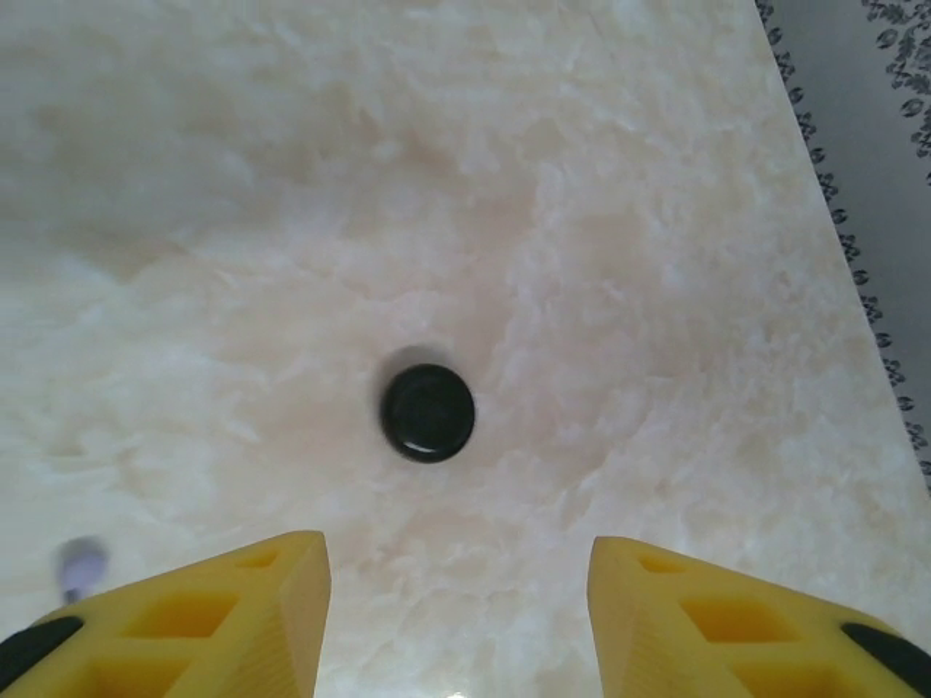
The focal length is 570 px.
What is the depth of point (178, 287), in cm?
26.2
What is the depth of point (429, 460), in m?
0.279
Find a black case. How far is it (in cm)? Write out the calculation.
Position in the image: (428, 412)
Endpoints: (427, 364), (427, 463)
Size in pixels = 463 - 364 = 99 px
Actual size ~ 4.8 cm
Distance from the camera = focal length * actual size / size in pixels = 570 * 4.8 / 99 = 27.6 cm
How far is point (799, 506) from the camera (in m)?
0.388
